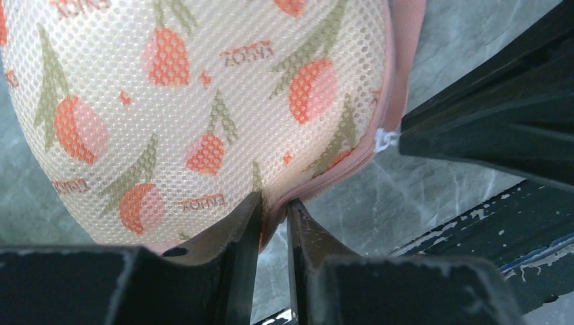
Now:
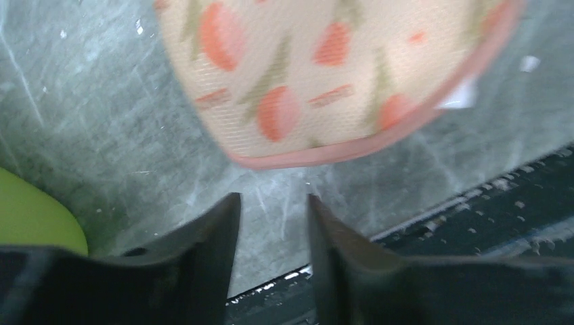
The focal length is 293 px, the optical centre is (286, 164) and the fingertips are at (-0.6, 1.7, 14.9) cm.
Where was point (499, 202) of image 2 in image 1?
[479, 231]
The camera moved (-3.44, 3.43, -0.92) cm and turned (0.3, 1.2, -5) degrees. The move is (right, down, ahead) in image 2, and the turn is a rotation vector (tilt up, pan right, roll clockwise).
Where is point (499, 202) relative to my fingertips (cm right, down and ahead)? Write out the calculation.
In image 1: (479, 231)
Lens distortion: small
Without the rotation = (479, 231) rotated by (-0.3, -1.2, 5) degrees = (464, 248)
Disparity in y = 248 - 202 = 46 px
Pixels from centre = 248 - 164 = 84 px
Depth = (focal length * move down - pixels from centre * move ahead) / disparity = (293 * 3.43 - 84 * (-0.92)) / 46 = (1004.99 - (-77.28)) / 46 = 1082.27 / 46 = 23.5 cm
Right of the camera ~ 17.4 cm
Down from the camera ~ 3.1 cm
Offset = (right, down, depth) - fingertips = (17.4, 3.1, 23.5) - (-0.6, 1.7, 14.9) = (18.0, 1.4, 8.6) cm
Would the fingertips close on that exact spot? no
